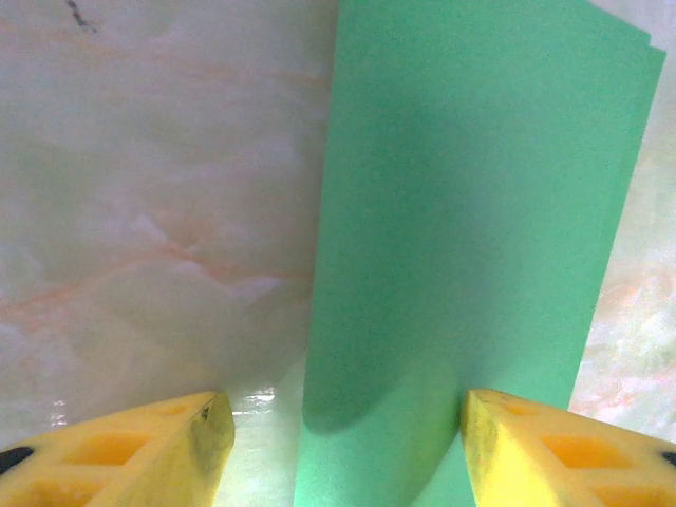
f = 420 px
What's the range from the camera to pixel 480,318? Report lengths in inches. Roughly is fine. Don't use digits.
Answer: four inches
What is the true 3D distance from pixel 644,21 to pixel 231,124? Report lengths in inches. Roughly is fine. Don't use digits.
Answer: four inches
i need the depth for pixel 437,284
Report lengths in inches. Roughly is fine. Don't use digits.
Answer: four inches
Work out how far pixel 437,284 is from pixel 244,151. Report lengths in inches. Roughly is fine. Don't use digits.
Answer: two inches
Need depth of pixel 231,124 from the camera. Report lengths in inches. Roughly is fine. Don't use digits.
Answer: three inches
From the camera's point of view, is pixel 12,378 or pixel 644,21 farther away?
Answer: pixel 644,21
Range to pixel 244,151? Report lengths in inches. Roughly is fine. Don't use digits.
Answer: three inches
